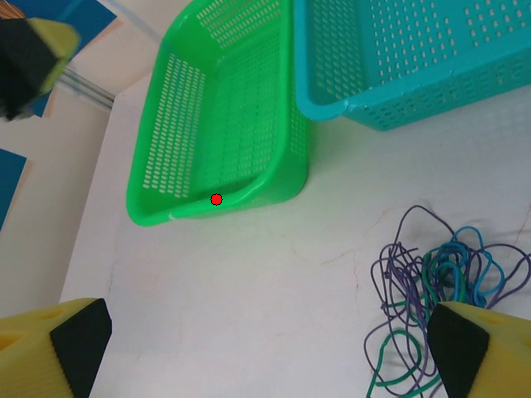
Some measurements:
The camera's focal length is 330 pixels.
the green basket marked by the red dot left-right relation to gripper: left
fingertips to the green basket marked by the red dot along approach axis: 0.224 metres
